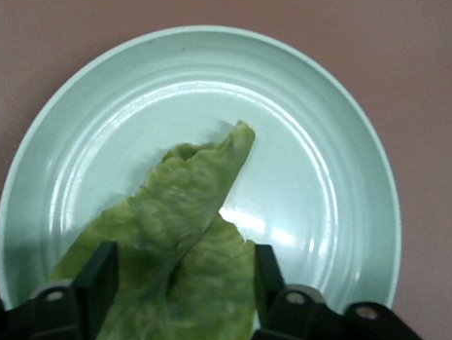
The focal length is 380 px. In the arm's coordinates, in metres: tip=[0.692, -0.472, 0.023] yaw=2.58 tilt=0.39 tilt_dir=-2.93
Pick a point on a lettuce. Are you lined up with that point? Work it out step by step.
Lettuce: at (187, 213)
Spot straight below the gripper: (180, 268)
Error right in the picture ≈ 0.003 m
Error up in the picture ≈ 0.025 m
Picture right, in the arm's axes = (cos(yaw), sin(yaw)) = (cos(2.58), sin(2.58)) = (-0.846, 0.533)
Picture up, in the arm's axes = (-sin(yaw), cos(yaw)) = (-0.533, -0.846)
Move = error right · picture right + error up · picture up = 0.003 · (-0.846, 0.533) + 0.025 · (-0.533, -0.846) = (-0.016, -0.020) m
Target = tip + move = (0.692, -0.472) + (-0.016, -0.020) = (0.676, -0.492) m
Distance to move = √((-0.016)² + (-0.020)²) = 0.026 m
Lined up (within 0.02 m)? 0.026 ≥ 0.02, so no
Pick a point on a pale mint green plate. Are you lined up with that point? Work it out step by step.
Pale mint green plate: at (332, 165)
Spot straight below the gripper: (180, 268)
Error right in the picture ≈ 0.092 m
Error up in the picture ≈ 0.049 m
Picture right, in the arm's axes = (cos(yaw), sin(yaw)) = (cos(2.58), sin(2.58)) = (-0.846, 0.533)
Picture up, in the arm's axes = (-sin(yaw), cos(yaw)) = (-0.533, -0.846)
Move = error right · picture right + error up · picture up = 0.092 · (-0.846, 0.533) + 0.049 · (-0.533, -0.846) = (-0.104, 0.008) m
Target = tip + move = (0.692, -0.472) + (-0.104, 0.008) = (0.588, -0.464) m
Distance to move = √((-0.104)² + 0.008²) = 0.104 m
Lined up (within 0.02 m)? 0.104 ≥ 0.02, so no
